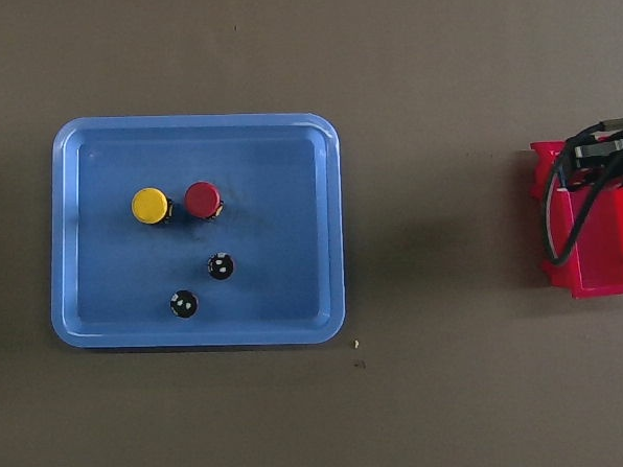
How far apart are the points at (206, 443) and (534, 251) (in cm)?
44.5
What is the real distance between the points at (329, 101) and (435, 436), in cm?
40.9
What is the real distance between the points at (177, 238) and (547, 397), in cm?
46.9
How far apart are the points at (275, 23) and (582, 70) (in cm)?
37.9
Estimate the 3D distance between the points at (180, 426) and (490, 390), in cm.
36.3
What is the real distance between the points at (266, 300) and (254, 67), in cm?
28.2
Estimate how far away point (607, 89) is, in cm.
87.2
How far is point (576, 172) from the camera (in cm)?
57.6
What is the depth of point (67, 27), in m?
0.88
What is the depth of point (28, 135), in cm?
86.8
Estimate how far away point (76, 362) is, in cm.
83.8
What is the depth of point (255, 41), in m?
0.88
